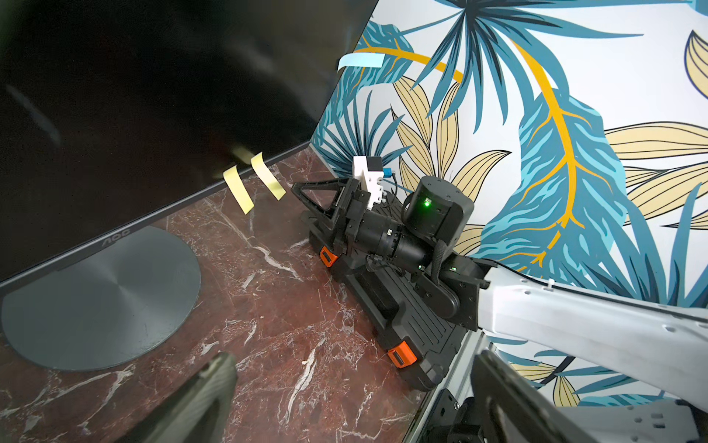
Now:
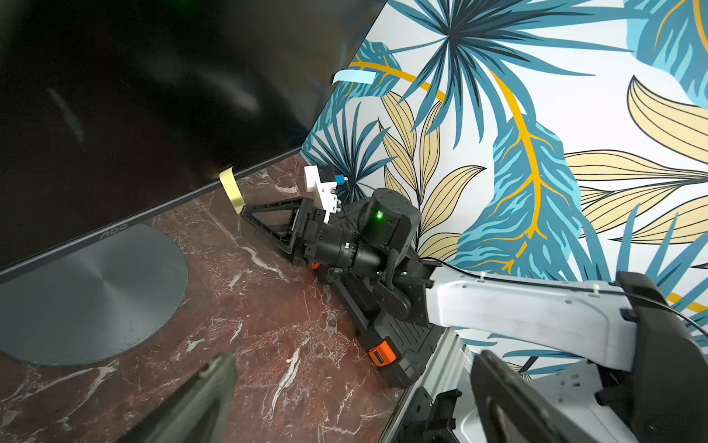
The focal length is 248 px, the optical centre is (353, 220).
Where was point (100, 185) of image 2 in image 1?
[91, 191]
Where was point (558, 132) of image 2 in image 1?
[595, 106]
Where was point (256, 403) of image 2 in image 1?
[272, 407]
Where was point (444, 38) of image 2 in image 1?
[460, 11]
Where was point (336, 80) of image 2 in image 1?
[342, 65]
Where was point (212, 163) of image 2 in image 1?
[217, 161]
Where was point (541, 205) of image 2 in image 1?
[576, 190]
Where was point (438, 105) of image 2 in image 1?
[456, 86]
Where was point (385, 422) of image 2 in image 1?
[407, 426]
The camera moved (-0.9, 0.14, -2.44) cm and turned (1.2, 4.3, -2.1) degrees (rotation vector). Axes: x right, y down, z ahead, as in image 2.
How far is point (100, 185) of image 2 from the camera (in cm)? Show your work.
In image 1: (91, 191)
Lens distortion: small
Without the rotation = (91, 191) rotated by (-1.2, -4.3, 2.1) degrees = (50, 183)
Shift in x = 50 − 100 = -50 px
Pixels from centre = 50 − 353 = -303 px
Depth = (focal length × move right − pixels from centre × move ahead) ÷ shift = (248 × (-0.9) − (-303) × (-2.44)) ÷ (-50) = (-223.2 − 739.32) ÷ (-50) = -962.52 ÷ (-50) = 19.3 cm
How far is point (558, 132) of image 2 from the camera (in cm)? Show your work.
In image 1: (595, 106)
Lens distortion: small
Without the rotation = (595, 106) rotated by (-1.2, -4.3, 2.1) degrees = (563, 127)
Shift in x = 563 − 558 = 5 px, too small to triangulate
Depth ≈ 45.8 cm
